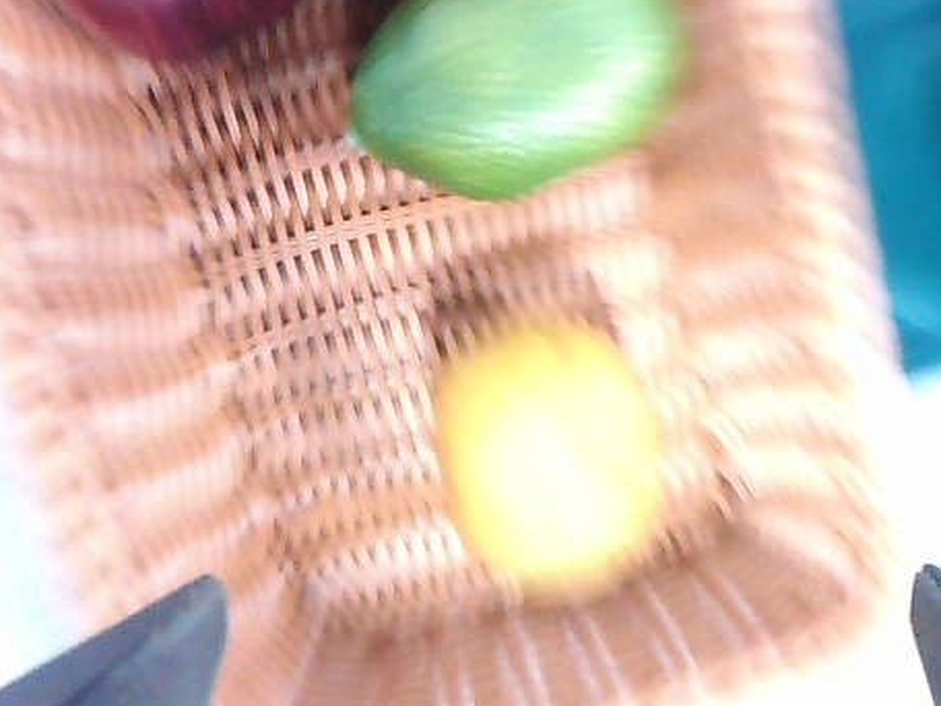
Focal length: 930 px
- Hand cam up/down from the gripper's centerline for the green fruit: Up
- the green fruit left or right of hand: Left
- the green fruit distance from lens: 22.3 centimeters
